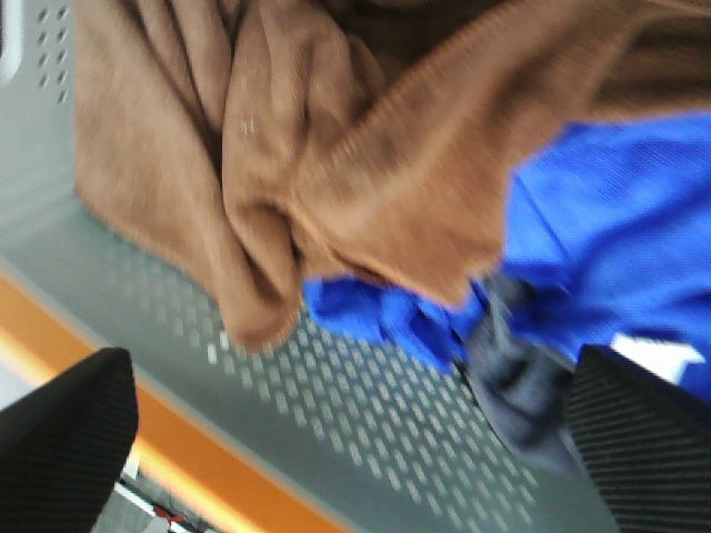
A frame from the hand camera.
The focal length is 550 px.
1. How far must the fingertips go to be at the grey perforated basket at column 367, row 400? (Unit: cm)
Roughly 17.2 cm
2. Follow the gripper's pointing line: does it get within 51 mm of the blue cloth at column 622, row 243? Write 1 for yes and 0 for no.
0
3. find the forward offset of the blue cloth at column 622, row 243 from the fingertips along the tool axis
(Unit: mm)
Roughly 117 mm
